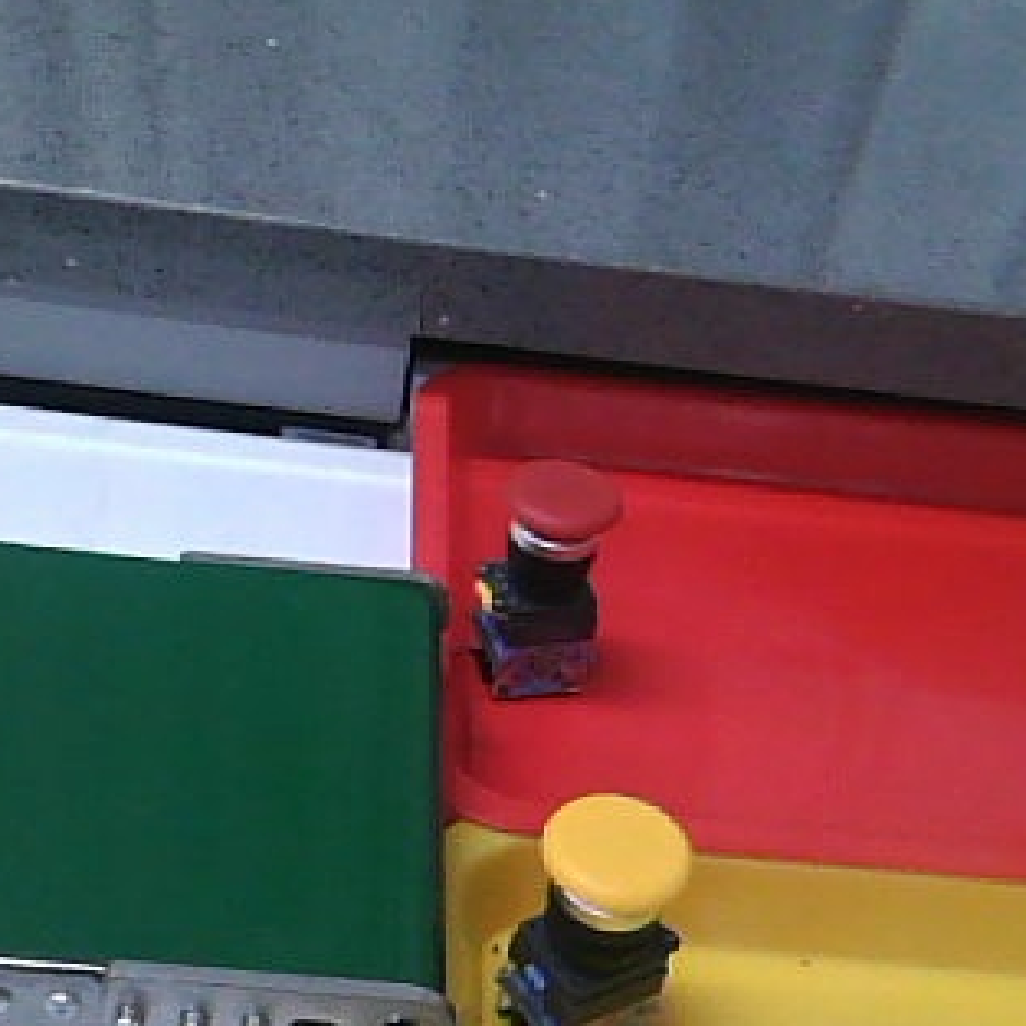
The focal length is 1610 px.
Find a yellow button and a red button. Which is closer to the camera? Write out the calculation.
Yellow button: pixel (617, 857), depth ≈ 39.5 cm
Red button: pixel (568, 503), depth ≈ 50.2 cm
Comparison: 39.5 < 50.2
Closer: yellow button
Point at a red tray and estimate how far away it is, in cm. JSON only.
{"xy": [909, 637], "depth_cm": 59.3}
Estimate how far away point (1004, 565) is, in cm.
63.3
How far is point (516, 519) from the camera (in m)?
0.50
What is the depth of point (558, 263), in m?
0.58
